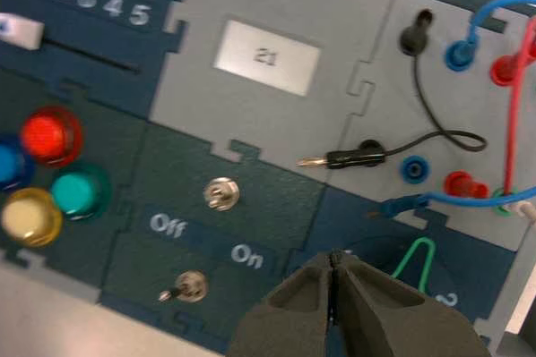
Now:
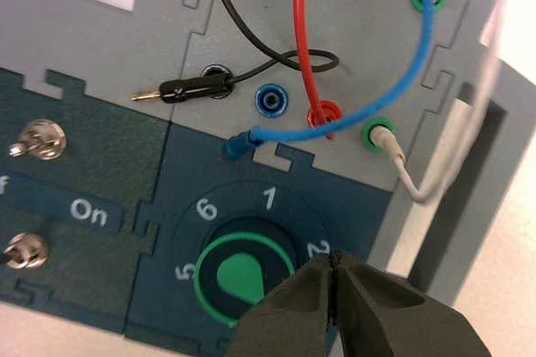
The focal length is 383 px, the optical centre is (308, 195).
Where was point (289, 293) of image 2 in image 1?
on the gripper
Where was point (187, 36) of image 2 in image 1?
[348, 117]
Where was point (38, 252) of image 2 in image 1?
[201, 289]
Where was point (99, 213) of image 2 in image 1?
[255, 257]
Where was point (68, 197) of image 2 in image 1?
[232, 242]
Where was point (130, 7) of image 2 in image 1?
[304, 94]
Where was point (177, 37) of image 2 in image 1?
[339, 117]
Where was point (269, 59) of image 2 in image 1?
[418, 137]
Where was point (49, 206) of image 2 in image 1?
[215, 249]
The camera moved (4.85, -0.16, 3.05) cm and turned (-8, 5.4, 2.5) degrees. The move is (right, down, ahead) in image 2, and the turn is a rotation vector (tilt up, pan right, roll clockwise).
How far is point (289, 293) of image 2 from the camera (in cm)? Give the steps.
Same point in image 1: it moves with the camera, so can't triangulate
Depth by eye ≈ 9.7 cm
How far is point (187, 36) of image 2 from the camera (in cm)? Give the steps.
Same point in image 1: (348, 117)
Lens distortion: small
Without the rotation = (348, 117) rotated by (8, -5.4, -2.5) degrees = (308, 59)
Parallax in x = 308 - 187 = 121 px
Pixels from centre = 308 - 308 = 0 px
Depth = (focal length × move right - pixels from centre × move ahead) / parallax = (383 × 4.85 - 0 × 3.05) / 121 = (1857.55 - 0) / 121 = 1857.55 / 121 = 15.4 cm
